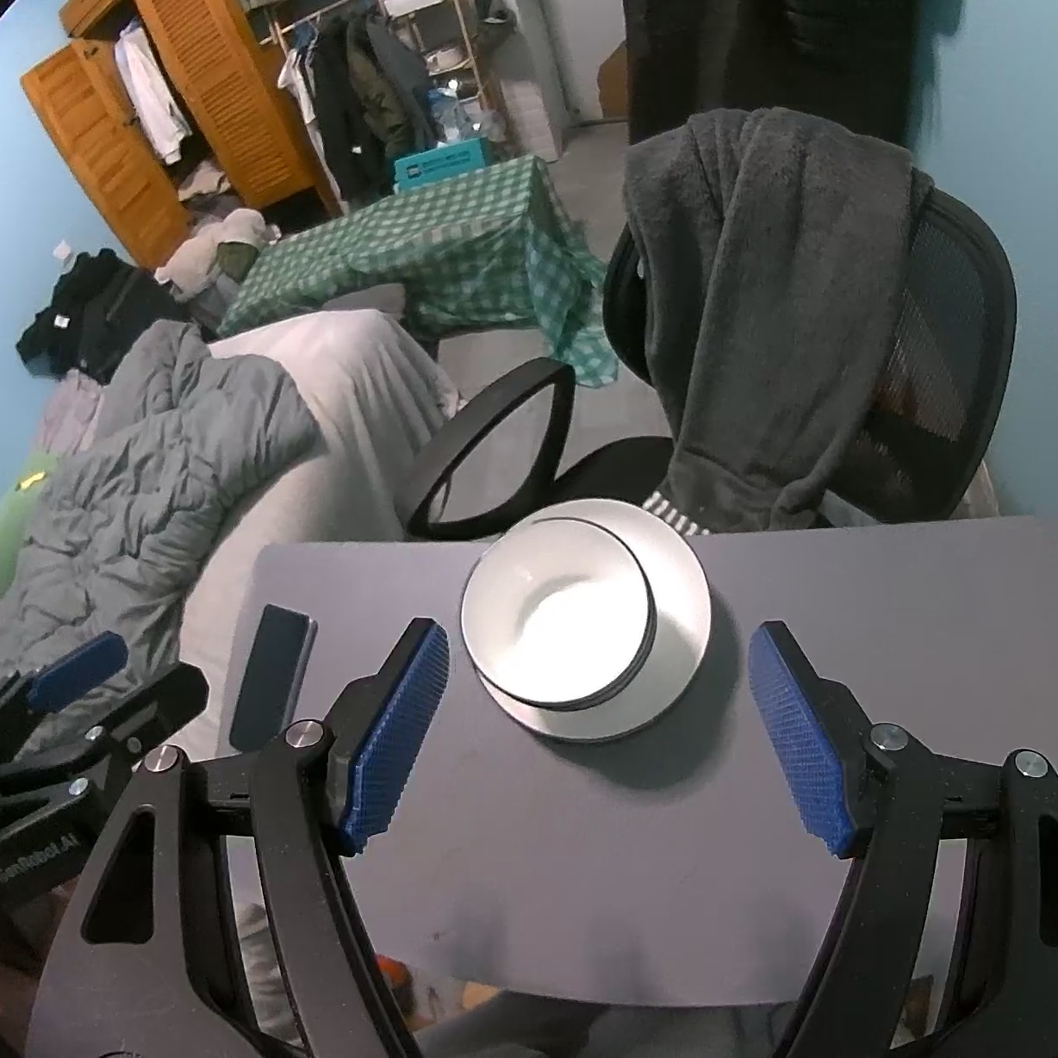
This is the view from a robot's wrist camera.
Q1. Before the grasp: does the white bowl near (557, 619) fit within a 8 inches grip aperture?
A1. yes

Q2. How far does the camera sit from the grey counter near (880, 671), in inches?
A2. 12.4 inches

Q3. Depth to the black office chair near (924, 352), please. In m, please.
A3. 0.367 meters

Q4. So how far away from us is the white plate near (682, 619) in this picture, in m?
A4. 0.322 meters

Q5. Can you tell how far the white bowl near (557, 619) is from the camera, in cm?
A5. 26.3 centimeters

